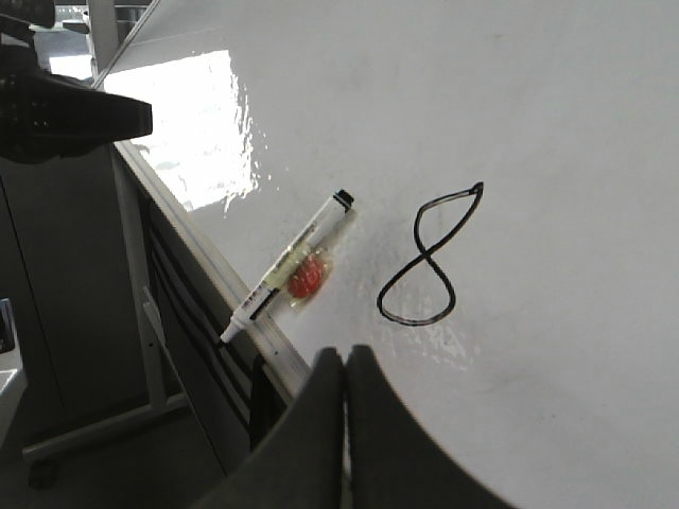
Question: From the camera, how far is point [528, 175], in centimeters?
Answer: ~29.0 cm

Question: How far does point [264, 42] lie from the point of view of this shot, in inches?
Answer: ~21.9 in

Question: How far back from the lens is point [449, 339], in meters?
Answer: ~0.280 m

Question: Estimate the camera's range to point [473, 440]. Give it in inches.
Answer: ~9.9 in

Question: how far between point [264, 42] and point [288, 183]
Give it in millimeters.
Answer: ~213 mm

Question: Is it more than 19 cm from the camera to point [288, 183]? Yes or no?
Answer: yes

